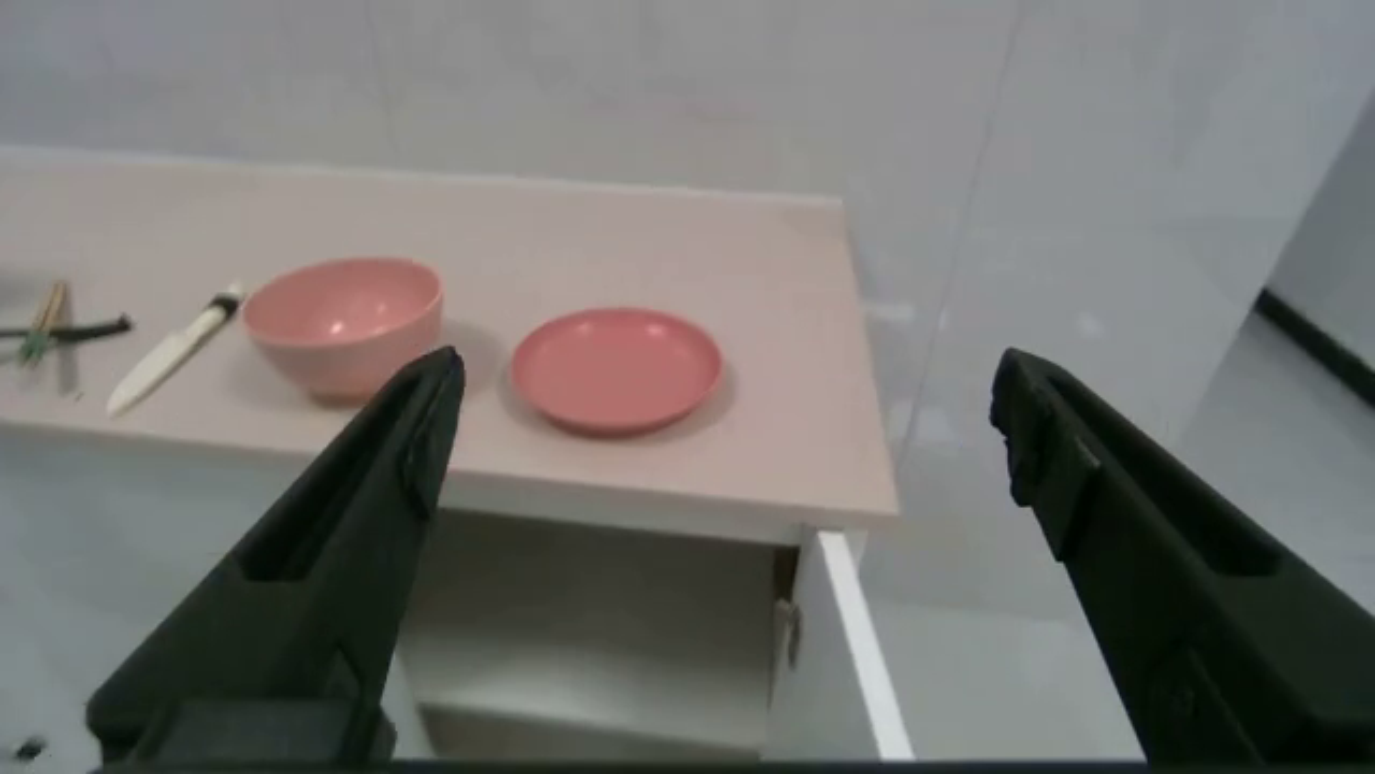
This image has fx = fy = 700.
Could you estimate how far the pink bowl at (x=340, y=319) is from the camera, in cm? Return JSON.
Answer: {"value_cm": 59.6}
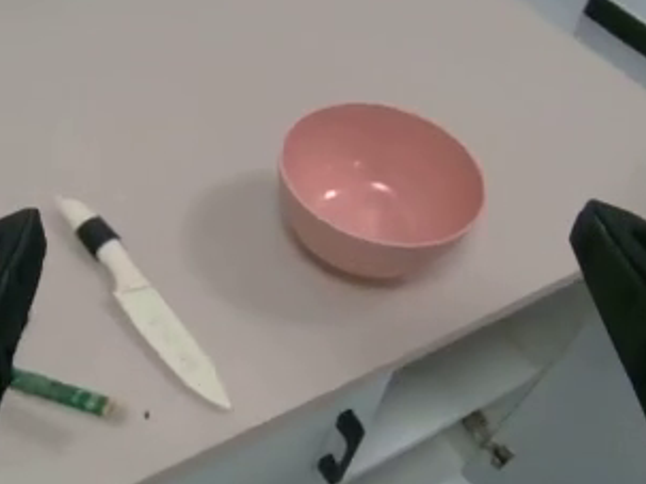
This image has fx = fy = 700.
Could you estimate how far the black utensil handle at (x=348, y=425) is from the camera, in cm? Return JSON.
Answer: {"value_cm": 56.0}
